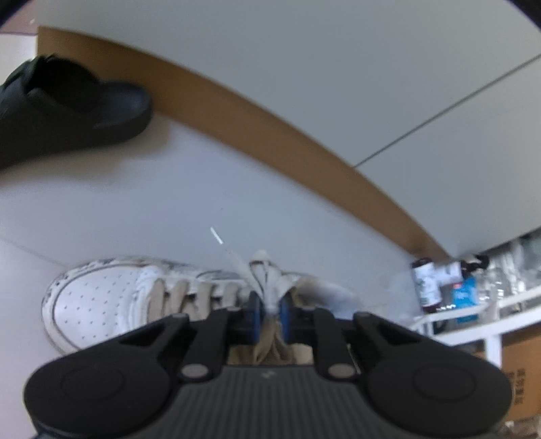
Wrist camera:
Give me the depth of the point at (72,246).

192 mm

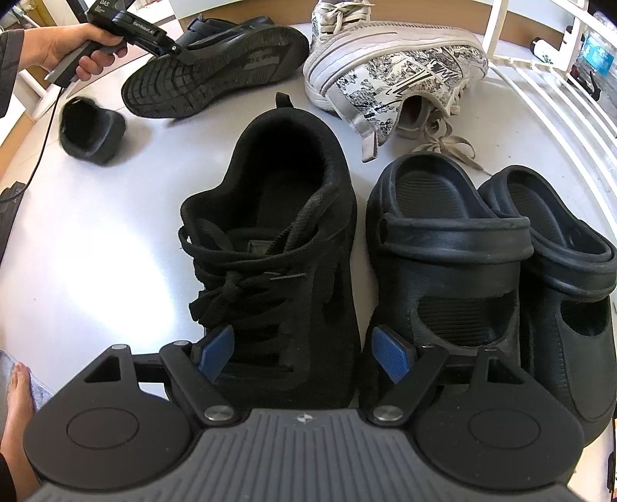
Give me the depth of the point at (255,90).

387 mm

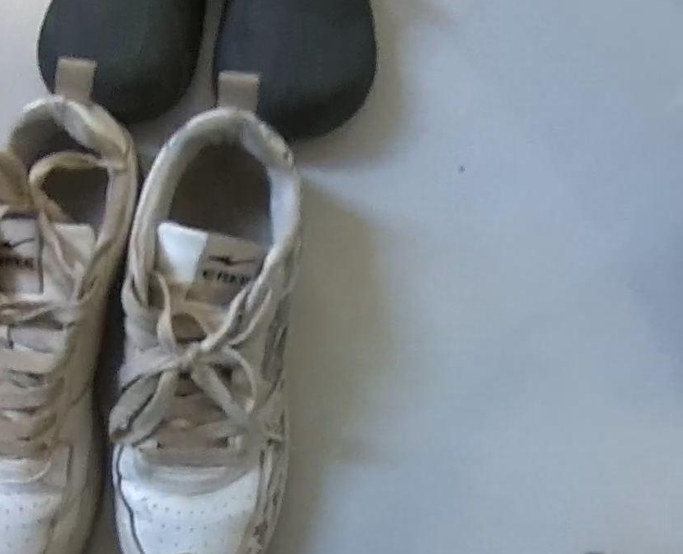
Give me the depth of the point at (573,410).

464 mm

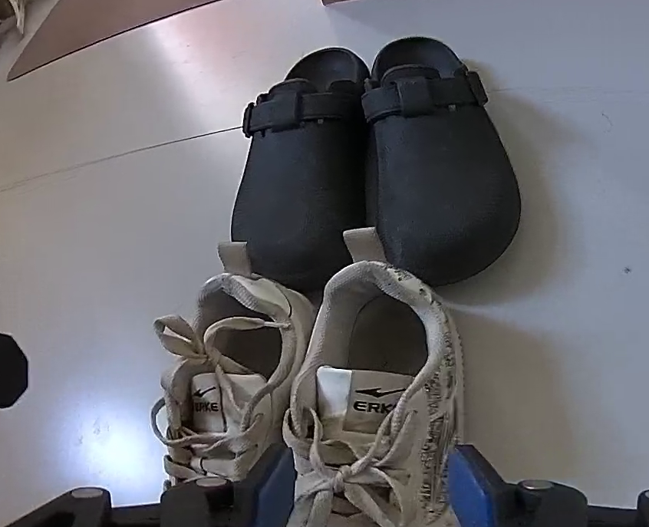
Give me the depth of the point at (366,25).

685 mm

